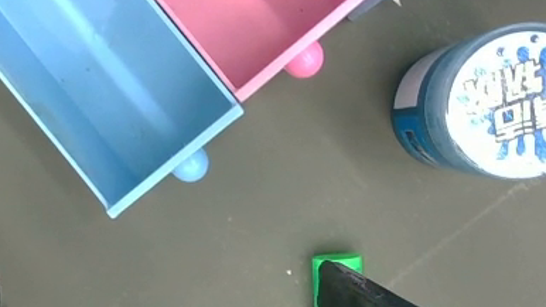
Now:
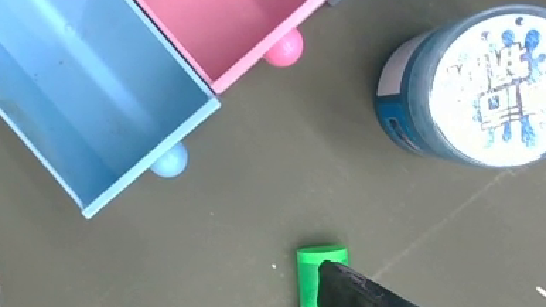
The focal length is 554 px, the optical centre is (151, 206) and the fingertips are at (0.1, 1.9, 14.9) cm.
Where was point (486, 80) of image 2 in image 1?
[501, 95]
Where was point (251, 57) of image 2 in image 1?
[273, 67]
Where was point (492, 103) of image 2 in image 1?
[507, 117]
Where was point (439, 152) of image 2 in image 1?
[453, 163]
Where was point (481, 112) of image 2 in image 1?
[496, 125]
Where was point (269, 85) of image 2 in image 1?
[289, 95]
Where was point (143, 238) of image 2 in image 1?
[163, 241]
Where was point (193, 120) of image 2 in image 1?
[215, 127]
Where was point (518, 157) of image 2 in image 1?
[531, 170]
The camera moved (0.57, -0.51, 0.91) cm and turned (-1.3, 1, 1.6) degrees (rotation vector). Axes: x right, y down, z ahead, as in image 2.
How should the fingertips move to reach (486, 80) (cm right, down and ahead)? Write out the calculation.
Match in image 1: (501, 95)
Lens distortion: small
Without the rotation = (501, 95) rotated by (1.3, -1, -1.6) degrees = (486, 74)
Disparity in y = 74 - 80 = -6 px, too small to triangulate
Depth by eye: about 21.6 cm
Right of the camera = (x - centre x) * depth / focal length = (486 - 151) * 21.6 / 554 = 13.1 cm
Down from the camera = (y - centre y) * depth / focal length = (80 - 206) * 21.6 / 554 = -4.9 cm
From the fingertips = (right, down, depth) - fingertips = (13.1, -4.9, 21.6) - (0.1, 1.9, 14.9) = (13.0, -6.8, 6.7) cm
Between the fingers? no
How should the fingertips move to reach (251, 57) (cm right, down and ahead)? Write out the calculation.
Match in image 1: (273, 67)
Lens distortion: small
Without the rotation = (273, 67) rotated by (1.3, -1, -1.6) degrees = (259, 51)
Disparity in x = 259 - 251 = 8 px, too small to triangulate
Depth by eye: about 21.8 cm
Right of the camera = (x - centre x) * depth / focal length = (251 - 151) * 21.8 / 554 = 3.9 cm
Down from the camera = (y - centre y) * depth / focal length = (57 - 206) * 21.8 / 554 = -5.9 cm
From the fingertips = (right, down, depth) - fingertips = (3.9, -5.9, 21.8) - (0.1, 1.9, 14.9) = (3.8, -7.8, 6.9) cm
Between the fingers? no
